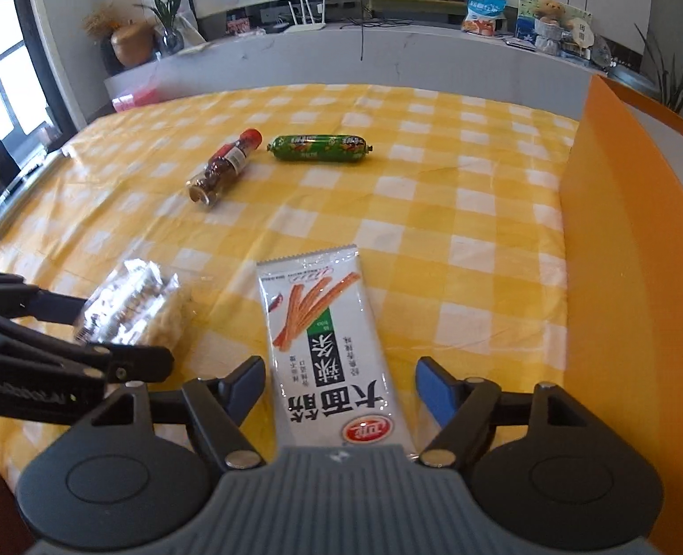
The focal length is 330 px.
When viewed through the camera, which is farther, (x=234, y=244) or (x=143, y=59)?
(x=143, y=59)

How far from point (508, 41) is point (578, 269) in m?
1.51

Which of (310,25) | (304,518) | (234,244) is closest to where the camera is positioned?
(304,518)

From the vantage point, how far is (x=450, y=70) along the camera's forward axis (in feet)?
3.96

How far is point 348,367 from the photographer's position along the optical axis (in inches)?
5.94

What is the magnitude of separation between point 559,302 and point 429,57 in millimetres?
1437

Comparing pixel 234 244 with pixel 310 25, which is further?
pixel 310 25

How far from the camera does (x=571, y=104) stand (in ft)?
3.56

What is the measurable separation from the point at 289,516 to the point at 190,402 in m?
0.05

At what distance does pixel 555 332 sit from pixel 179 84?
2.17 m

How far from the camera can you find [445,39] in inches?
43.42

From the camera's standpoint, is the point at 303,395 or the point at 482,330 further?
the point at 482,330

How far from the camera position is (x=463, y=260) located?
0.20m

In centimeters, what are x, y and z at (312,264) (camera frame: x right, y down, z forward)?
(-1.6, -0.8, 19.0)

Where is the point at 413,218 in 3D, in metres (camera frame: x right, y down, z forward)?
(0.050, -0.041, 0.225)

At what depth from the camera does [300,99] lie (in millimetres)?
386

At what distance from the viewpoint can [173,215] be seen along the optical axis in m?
0.26

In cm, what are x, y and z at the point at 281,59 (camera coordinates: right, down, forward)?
(-29.3, -107.8, 137.2)

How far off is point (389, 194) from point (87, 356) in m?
0.22

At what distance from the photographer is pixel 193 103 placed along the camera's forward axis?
1.461 ft

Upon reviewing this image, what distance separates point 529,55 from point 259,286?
1.52 meters

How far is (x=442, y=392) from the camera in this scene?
102mm

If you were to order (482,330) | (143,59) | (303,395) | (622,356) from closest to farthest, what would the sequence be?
(622,356)
(303,395)
(482,330)
(143,59)
